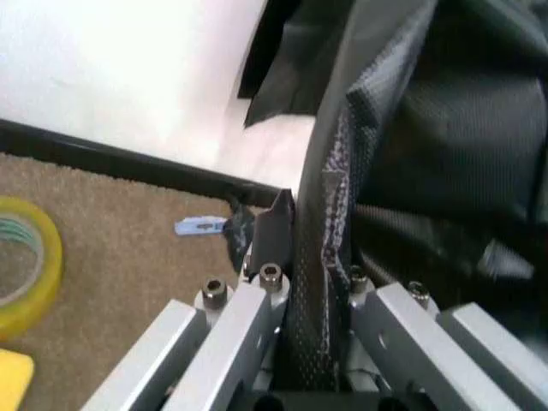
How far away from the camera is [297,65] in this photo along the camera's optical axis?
13.00 inches

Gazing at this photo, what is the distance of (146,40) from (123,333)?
28.6 centimetres

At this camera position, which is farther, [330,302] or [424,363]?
[330,302]

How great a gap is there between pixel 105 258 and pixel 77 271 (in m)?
0.036

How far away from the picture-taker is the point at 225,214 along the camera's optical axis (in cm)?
53.8

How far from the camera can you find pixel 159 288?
425 millimetres

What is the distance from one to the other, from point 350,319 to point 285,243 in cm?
3.2

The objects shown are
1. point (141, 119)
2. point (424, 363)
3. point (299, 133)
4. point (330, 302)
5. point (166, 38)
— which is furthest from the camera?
point (299, 133)

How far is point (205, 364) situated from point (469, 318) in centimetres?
7.0

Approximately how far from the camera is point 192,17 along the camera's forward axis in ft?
1.004

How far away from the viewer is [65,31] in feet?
0.949

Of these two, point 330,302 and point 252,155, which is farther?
point 252,155

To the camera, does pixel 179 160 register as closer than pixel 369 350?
No

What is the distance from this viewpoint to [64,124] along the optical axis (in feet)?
1.215

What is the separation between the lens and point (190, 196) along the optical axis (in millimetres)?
510

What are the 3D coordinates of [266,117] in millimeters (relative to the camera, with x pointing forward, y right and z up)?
(374, -7, 90)

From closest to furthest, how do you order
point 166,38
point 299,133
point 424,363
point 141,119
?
point 424,363 < point 166,38 < point 141,119 < point 299,133

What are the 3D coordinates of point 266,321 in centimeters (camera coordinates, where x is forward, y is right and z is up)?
(8.3, -0.2, -2.6)

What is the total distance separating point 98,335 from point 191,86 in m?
0.274

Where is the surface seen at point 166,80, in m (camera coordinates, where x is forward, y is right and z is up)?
(0.354, -0.135, 0.121)

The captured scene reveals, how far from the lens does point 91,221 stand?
40.8 cm

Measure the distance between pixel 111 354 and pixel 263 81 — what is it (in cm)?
32.8

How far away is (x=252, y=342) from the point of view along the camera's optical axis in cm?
7.3
